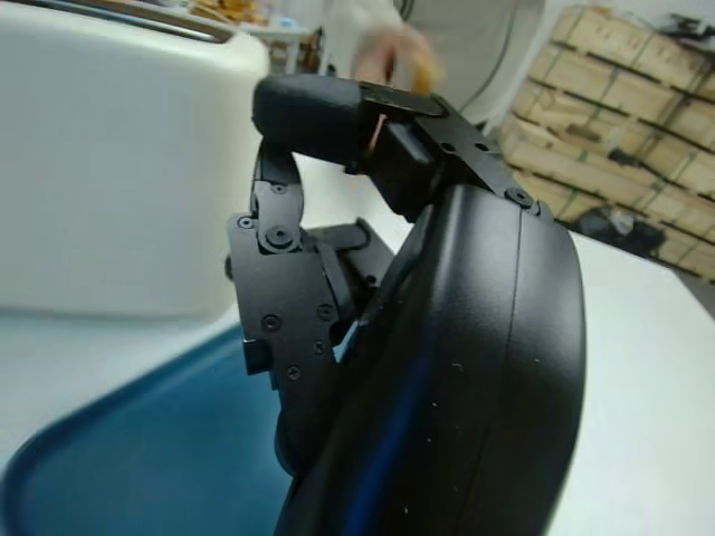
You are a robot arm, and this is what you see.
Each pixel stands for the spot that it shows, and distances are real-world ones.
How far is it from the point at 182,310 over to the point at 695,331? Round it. Approximately 0.56 m
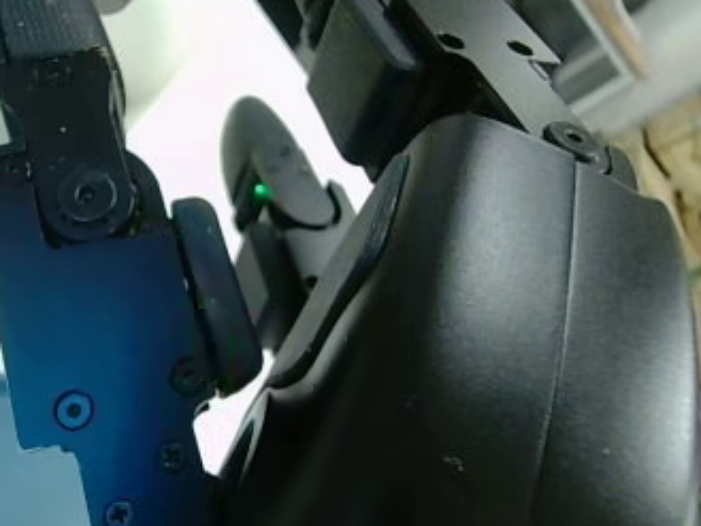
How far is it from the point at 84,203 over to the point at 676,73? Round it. Approximately 3.32 m
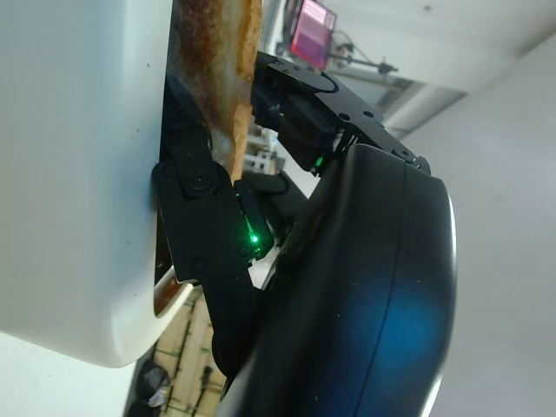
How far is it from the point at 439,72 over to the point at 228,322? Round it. Approximately 4.09 m
